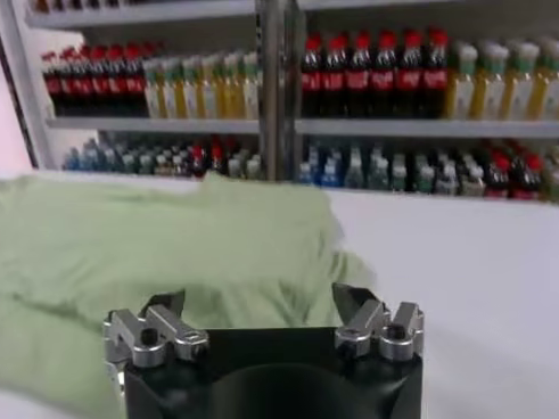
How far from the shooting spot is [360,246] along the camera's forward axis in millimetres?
417

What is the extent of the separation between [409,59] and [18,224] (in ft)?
3.45

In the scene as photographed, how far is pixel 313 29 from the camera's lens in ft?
4.39

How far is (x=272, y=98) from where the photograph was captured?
1.12 m

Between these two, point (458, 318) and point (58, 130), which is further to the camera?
point (58, 130)

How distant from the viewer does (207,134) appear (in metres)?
1.51

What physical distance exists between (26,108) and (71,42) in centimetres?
52.5

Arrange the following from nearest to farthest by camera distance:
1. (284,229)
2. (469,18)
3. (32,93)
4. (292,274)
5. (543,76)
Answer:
(292,274), (284,229), (543,76), (469,18), (32,93)

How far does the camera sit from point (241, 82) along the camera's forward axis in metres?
1.23

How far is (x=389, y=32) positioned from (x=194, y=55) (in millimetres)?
672

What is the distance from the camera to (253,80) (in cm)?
121.1

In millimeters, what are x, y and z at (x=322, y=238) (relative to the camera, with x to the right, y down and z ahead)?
(48, 33, 428)

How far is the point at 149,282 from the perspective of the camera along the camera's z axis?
14.03 inches

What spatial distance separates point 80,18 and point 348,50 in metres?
0.91

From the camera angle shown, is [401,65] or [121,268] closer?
[121,268]

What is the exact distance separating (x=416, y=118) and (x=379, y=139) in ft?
0.77

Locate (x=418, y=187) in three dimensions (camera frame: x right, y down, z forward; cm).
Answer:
(43.2, -6.9, 121.8)

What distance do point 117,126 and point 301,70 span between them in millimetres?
701

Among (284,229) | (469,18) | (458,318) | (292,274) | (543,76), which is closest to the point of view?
(458,318)

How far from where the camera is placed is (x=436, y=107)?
115.3cm

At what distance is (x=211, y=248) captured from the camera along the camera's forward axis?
414 millimetres

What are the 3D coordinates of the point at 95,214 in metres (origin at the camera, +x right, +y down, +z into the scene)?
(-0.252, 0.007, 0.497)

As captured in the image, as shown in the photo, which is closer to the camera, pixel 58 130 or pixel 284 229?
pixel 284 229
